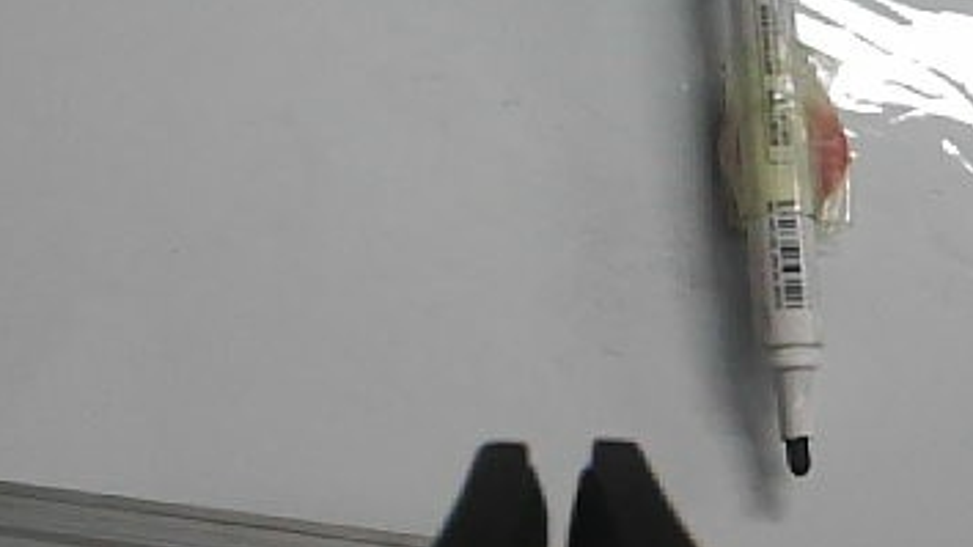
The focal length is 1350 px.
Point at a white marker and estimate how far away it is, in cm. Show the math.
Location: (776, 169)
Edge pixels: (733, 178), (815, 170)
Span in the image = √((815 − 733)² + (178 − 170)²) = 82 px
Actual span ≈ 1.8 cm
Depth = focal length × actual span / span in the image = 1350 × 1.8 / 82 = 29.6 cm
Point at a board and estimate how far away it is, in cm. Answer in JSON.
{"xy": [180, 45], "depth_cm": 32.8}
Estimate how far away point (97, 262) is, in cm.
30.8
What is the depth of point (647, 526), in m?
0.097
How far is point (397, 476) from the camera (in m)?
0.293
